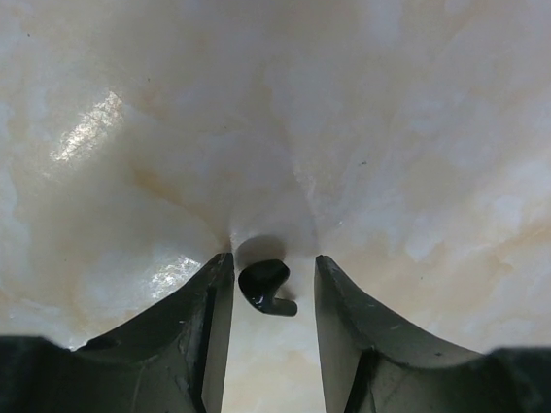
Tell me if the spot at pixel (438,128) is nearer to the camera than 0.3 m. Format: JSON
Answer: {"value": true}
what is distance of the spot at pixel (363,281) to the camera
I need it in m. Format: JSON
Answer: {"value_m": 0.168}
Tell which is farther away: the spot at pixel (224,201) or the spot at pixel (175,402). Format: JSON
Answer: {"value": "spot at pixel (224,201)"}
